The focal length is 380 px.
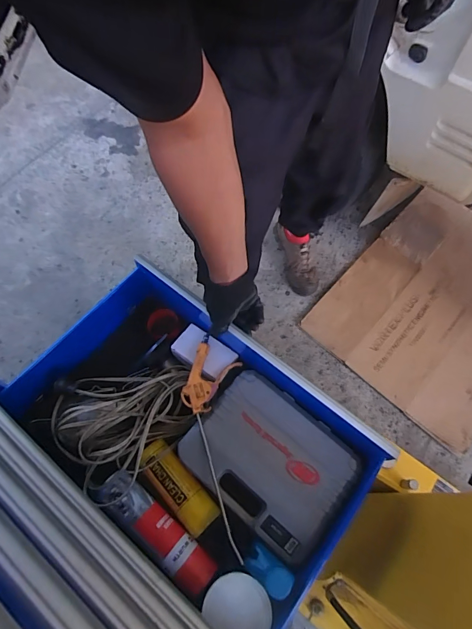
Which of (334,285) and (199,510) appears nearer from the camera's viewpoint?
(199,510)

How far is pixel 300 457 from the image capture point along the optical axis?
2.117 feet

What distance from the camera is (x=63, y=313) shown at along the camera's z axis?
1168mm

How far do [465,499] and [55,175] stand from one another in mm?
1635

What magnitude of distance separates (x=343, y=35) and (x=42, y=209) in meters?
1.280

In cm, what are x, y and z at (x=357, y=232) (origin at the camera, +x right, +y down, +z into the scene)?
(44.6, -30.0, 137.2)

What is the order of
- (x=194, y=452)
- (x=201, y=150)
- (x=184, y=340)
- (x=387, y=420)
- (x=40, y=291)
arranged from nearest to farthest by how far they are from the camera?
(x=201, y=150), (x=194, y=452), (x=184, y=340), (x=387, y=420), (x=40, y=291)

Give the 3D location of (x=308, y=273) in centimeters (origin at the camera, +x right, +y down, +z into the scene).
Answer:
(24.1, -13.5, 124.7)

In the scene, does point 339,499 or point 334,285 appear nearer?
point 339,499

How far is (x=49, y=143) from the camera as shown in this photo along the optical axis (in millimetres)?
1558

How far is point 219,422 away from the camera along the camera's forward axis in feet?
2.153

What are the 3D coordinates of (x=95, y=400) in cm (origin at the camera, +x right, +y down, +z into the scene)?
(-25.2, 15.5, 67.3)

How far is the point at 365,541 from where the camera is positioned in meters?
0.720

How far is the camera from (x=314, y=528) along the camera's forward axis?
0.603m

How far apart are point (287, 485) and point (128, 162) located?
4.401 feet

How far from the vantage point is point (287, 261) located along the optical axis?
129.1cm

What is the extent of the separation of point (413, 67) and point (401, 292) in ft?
2.258

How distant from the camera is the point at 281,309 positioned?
125.6 centimetres

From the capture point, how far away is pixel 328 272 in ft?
4.287

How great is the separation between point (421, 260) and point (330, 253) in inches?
12.52

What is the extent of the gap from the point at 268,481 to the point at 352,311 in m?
0.763

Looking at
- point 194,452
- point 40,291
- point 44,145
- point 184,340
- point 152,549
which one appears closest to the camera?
point 152,549

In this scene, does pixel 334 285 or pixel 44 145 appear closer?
pixel 334 285
